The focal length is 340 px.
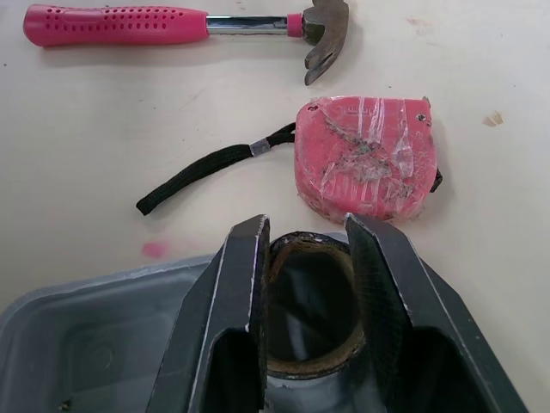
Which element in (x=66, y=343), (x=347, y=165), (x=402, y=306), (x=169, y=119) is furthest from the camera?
(x=169, y=119)

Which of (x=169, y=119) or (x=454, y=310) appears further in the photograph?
(x=169, y=119)

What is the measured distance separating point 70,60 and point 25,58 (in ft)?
0.089

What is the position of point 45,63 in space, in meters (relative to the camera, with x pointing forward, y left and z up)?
(0.186, 0.128, 0.079)

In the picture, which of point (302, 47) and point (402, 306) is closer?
point (402, 306)

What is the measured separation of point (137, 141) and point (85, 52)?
77 mm

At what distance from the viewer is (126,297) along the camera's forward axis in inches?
4.28

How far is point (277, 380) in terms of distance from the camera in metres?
0.095

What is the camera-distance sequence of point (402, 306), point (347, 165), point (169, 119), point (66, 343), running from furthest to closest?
point (169, 119)
point (347, 165)
point (66, 343)
point (402, 306)

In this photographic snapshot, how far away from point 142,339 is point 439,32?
207 millimetres

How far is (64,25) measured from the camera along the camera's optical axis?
0.596ft

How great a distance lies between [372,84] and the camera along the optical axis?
16.7cm

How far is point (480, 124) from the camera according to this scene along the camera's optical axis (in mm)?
153

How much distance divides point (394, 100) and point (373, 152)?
3.1cm

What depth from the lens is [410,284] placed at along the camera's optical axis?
6.4 cm

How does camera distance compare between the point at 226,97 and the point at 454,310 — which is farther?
the point at 226,97

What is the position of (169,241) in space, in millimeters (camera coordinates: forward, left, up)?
(133, 42, -14)

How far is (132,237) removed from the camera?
13.4cm

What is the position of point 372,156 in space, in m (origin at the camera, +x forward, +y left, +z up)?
(0.134, -0.039, 0.020)

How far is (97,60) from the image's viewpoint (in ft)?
0.605

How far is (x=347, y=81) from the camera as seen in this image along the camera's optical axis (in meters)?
0.169

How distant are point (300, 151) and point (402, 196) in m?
0.043

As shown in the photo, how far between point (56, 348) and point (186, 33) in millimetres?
159
